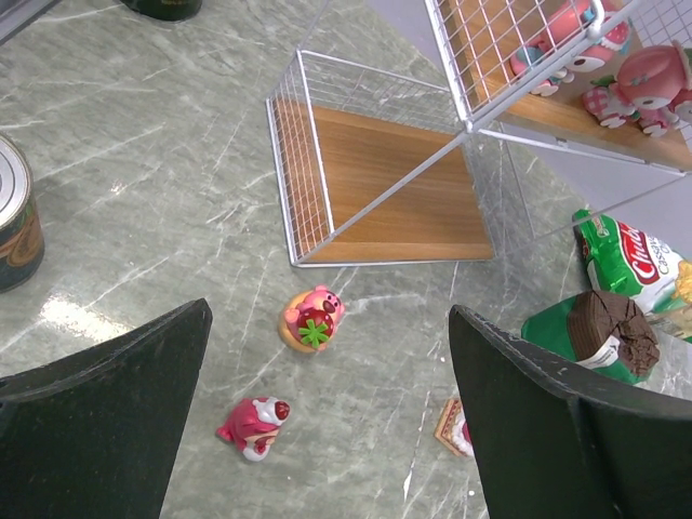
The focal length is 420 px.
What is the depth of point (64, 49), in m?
0.373
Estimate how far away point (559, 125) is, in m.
0.270
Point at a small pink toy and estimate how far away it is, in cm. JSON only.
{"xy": [253, 424], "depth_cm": 30.7}
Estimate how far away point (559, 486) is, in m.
0.073
